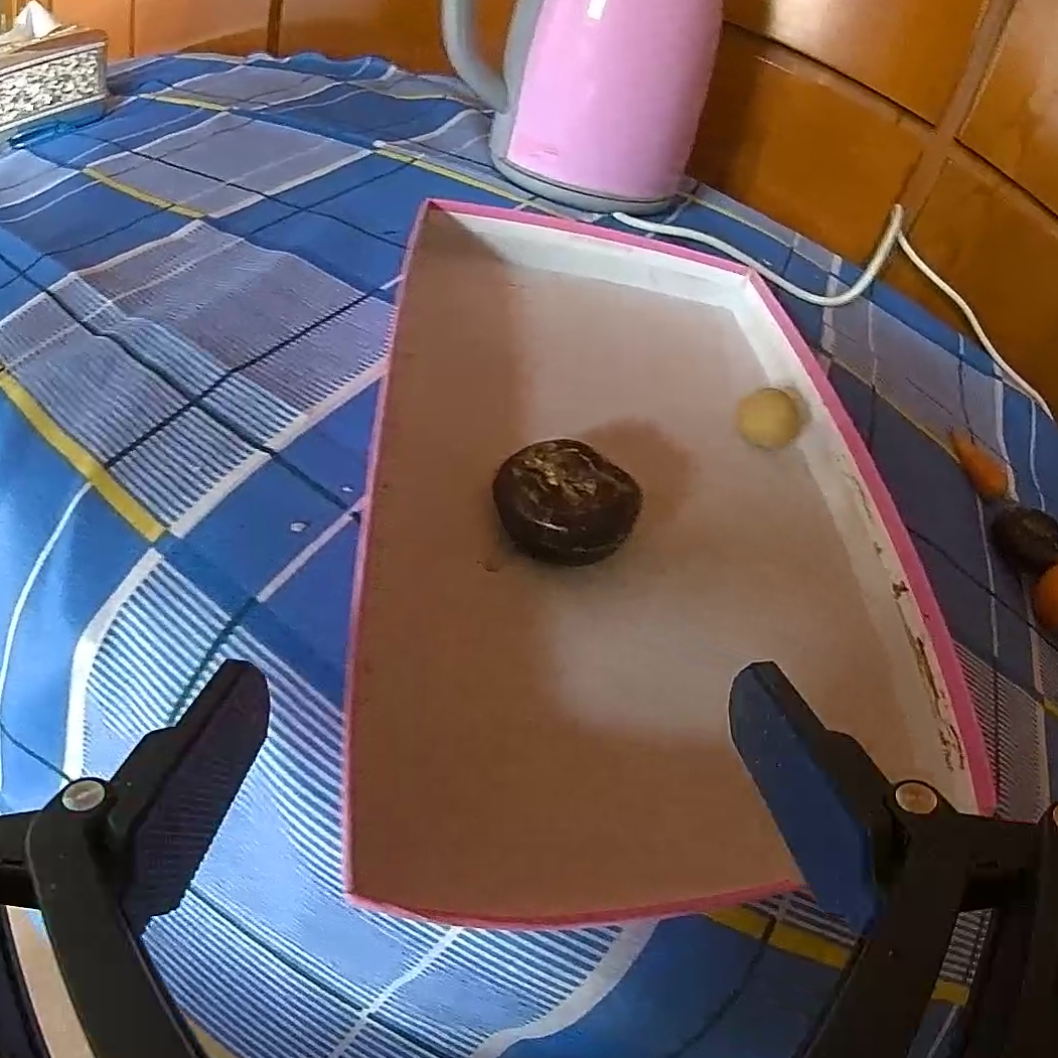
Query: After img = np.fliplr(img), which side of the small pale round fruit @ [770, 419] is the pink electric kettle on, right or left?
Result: right
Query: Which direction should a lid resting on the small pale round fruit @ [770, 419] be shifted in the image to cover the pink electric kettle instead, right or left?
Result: left
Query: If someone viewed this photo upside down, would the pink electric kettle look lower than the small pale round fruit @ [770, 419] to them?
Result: yes
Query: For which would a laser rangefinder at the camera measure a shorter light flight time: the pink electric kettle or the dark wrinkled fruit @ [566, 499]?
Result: the dark wrinkled fruit
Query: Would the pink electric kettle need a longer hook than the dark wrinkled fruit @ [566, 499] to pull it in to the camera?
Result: yes
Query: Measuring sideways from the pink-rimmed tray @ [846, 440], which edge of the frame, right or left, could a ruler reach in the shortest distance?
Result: right
